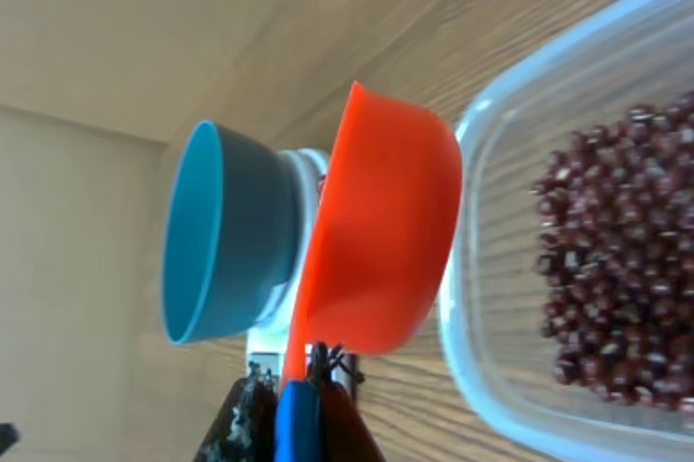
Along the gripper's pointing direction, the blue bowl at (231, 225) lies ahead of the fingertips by 25.1 centimetres.
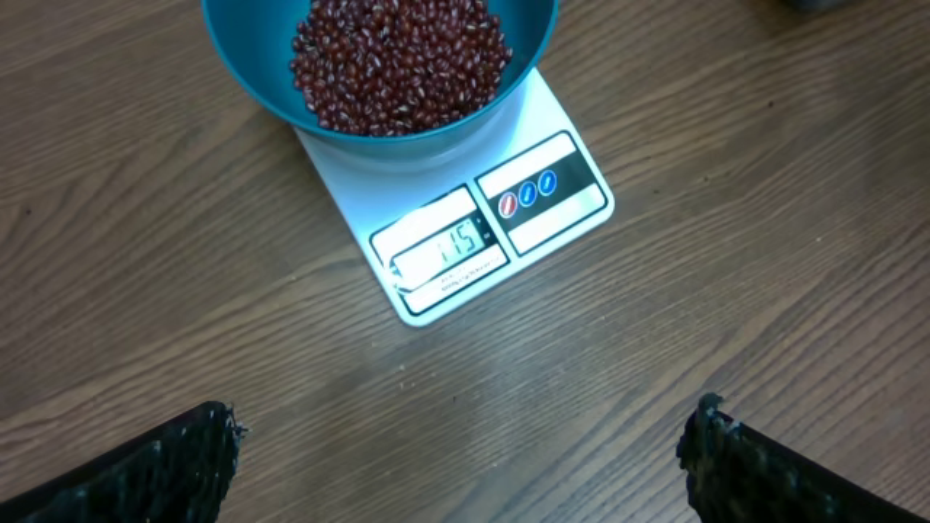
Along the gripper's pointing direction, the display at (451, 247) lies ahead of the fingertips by 19.0 centimetres.
